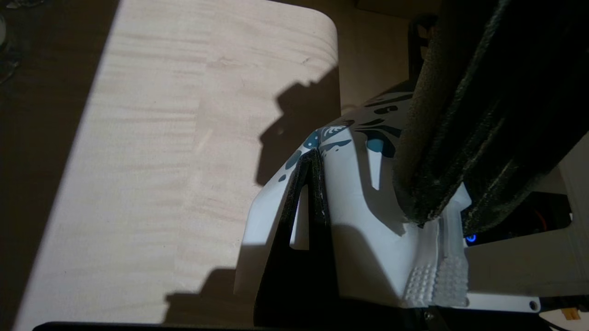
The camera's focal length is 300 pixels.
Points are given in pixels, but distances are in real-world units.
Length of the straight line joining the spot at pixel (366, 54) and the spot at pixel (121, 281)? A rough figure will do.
1340 mm
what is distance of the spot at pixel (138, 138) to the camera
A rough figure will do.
224 mm
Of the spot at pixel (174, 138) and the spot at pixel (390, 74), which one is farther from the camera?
The spot at pixel (390, 74)
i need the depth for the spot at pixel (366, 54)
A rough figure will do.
1320 mm
